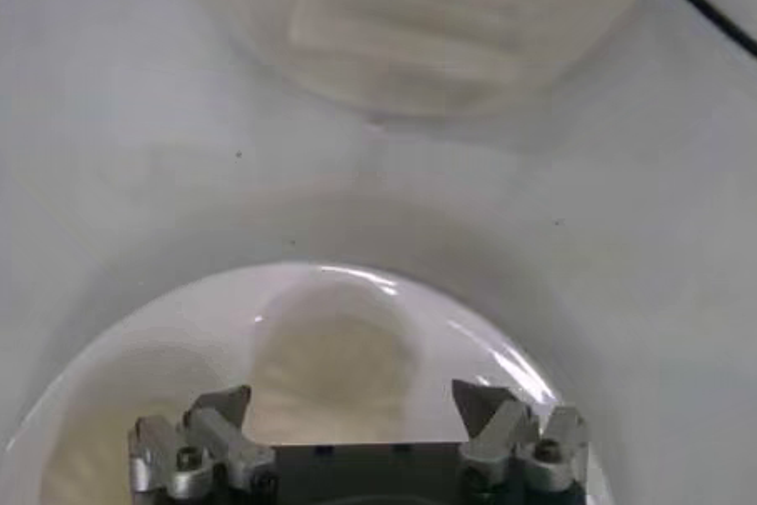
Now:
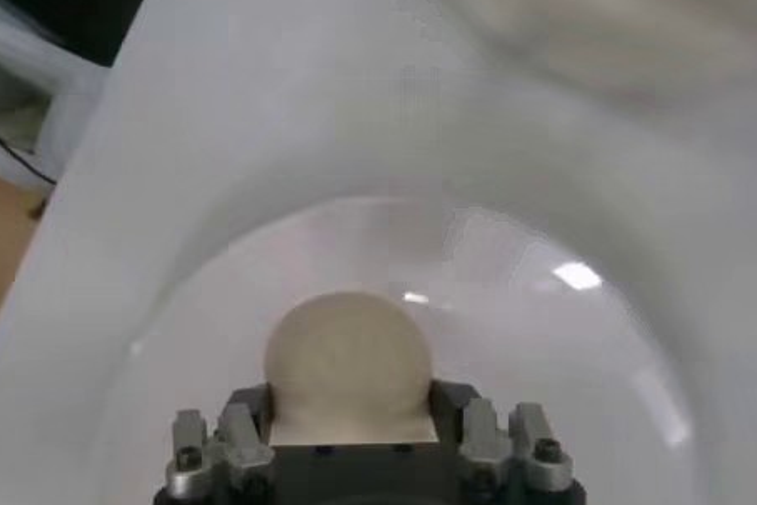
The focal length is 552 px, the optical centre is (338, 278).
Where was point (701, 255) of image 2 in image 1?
[574, 259]
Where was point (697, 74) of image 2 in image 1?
[526, 86]
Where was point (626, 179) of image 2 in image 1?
[482, 200]
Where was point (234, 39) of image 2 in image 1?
[62, 145]
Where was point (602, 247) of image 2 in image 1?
[475, 272]
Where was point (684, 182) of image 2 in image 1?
[540, 191]
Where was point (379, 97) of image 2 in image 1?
[220, 172]
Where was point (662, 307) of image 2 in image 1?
[549, 319]
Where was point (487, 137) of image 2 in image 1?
[336, 188]
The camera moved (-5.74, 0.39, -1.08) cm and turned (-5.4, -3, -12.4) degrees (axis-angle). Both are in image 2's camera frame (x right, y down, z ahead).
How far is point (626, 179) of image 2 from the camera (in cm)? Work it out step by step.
Match in image 1: (482, 200)
Lens distortion: small
With the camera's turn undone = (482, 200) rotated by (5.4, 3, 12.4) degrees = (535, 182)
Shift in x = 535 - 626 = -91 px
Pixels from centre = 535 - 338 = 197 px
Depth = (focal length * move right - pixels from centre * move ahead) / shift = (552 * (-5.74) - 197 * (-1.08)) / (-91) = (-3168.48 - (-212.76)) / (-91) = -2955.72 / (-91) = 32.5 cm
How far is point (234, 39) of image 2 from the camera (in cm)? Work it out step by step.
Match in image 1: (62, 145)
Lens distortion: small
With the camera's turn undone = (62, 145) rotated by (5.4, 3, 12.4) degrees = (129, 38)
Shift in x = 129 - 234 = -105 px
Pixels from centre = 129 - 338 = -209 px
Depth = (focal length * move right - pixels from centre * move ahead) / shift = (552 * (-5.74) - (-209) * (-1.08)) / (-105) = (-3168.48 - 225.72) / (-105) = -3394.2 / (-105) = 32.3 cm
